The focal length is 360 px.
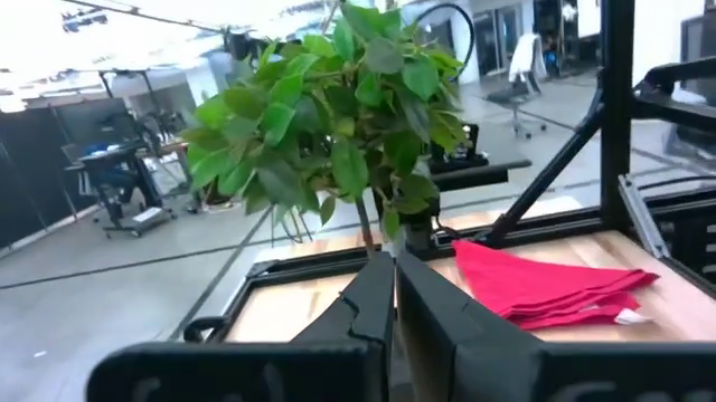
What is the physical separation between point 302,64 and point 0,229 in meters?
5.549

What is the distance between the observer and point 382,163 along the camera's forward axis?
10.61 inches

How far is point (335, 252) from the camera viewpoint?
0.916 metres

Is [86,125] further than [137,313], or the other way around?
[86,125]

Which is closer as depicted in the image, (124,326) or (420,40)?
(420,40)

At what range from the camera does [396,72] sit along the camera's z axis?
22.3cm

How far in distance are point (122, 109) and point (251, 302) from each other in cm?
486.0

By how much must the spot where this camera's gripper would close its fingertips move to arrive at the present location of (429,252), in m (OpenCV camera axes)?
(0.144, 0.089, 0.712)

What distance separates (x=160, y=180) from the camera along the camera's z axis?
4.657 m

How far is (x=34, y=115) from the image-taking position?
13.848 feet

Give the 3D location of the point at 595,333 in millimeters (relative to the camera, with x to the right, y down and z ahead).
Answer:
(340, 186, 519)

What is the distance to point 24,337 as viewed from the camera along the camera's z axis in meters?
2.616

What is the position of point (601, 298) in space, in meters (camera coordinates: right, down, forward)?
(0.370, 0.144, 0.552)

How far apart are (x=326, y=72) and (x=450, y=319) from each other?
210 mm

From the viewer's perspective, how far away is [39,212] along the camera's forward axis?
4308 mm

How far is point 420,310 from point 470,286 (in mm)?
645

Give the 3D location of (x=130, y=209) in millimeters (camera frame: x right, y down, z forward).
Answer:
(-2954, 55, 4601)

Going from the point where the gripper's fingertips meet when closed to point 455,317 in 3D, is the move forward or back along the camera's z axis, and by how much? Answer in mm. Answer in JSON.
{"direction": "back", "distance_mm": 43}

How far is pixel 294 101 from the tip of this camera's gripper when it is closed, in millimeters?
136

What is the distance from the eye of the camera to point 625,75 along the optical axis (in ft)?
2.209

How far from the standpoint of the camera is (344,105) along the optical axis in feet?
0.788

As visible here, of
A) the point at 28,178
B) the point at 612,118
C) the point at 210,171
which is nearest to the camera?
the point at 210,171

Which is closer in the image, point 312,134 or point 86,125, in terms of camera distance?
point 312,134

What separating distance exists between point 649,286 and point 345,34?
63.6cm

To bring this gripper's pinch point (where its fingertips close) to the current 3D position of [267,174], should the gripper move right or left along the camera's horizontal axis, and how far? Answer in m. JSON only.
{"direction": "left", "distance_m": 0.066}

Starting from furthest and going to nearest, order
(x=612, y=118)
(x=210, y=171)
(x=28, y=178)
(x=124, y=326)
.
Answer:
(x=28, y=178) → (x=124, y=326) → (x=612, y=118) → (x=210, y=171)

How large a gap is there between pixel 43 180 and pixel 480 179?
5263mm
